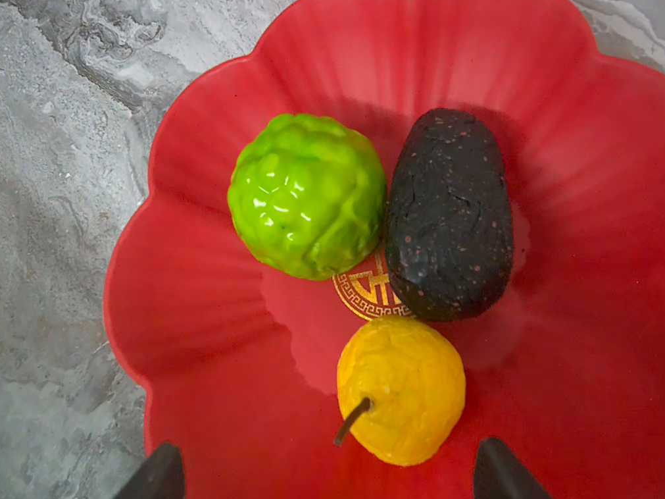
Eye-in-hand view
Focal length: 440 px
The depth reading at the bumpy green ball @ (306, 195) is 175 mm.
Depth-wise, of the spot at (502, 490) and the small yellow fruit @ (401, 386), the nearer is the spot at (502, 490).
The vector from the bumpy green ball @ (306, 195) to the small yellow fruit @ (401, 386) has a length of 75 mm.
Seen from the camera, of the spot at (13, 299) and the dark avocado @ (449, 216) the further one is the spot at (13, 299).
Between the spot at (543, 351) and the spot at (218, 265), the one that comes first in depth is the spot at (543, 351).
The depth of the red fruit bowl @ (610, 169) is 183 mm.
